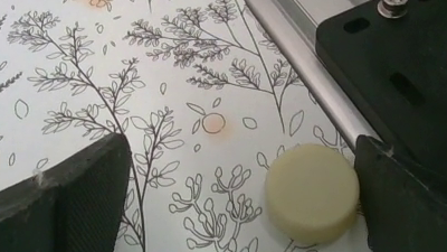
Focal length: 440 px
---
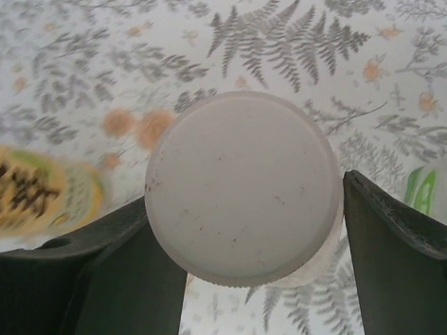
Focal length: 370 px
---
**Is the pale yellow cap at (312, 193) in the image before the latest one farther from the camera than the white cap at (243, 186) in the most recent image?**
Yes.

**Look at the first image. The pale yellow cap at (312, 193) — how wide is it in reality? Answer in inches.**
1.1 inches.

